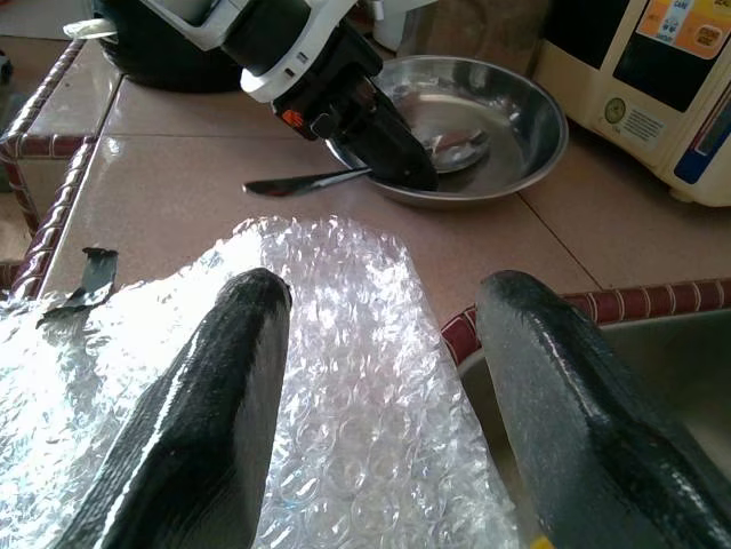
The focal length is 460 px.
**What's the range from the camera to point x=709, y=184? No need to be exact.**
Around 31 centimeters

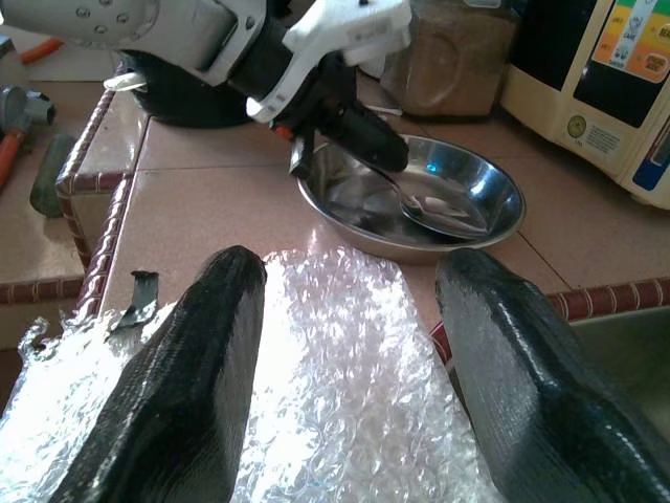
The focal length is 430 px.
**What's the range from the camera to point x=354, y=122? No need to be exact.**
Around 28 centimeters

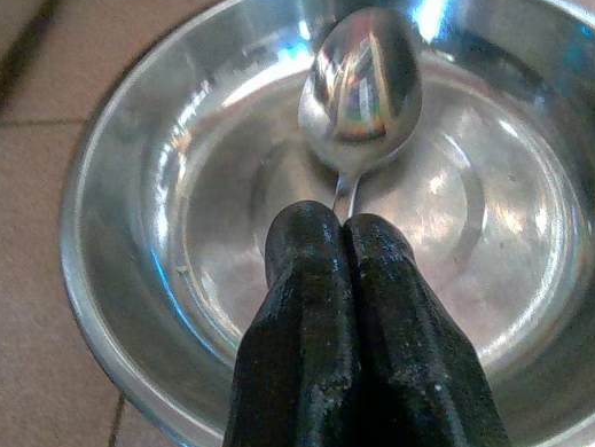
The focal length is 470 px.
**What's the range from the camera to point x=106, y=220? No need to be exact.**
Around 13 centimeters

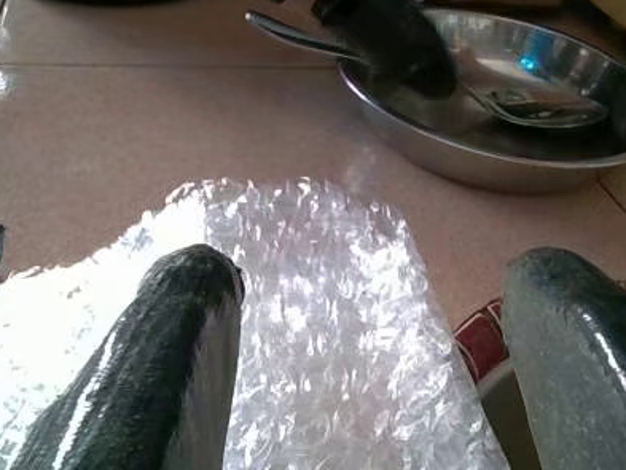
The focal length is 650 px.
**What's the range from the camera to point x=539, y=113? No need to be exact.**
Around 33 centimeters

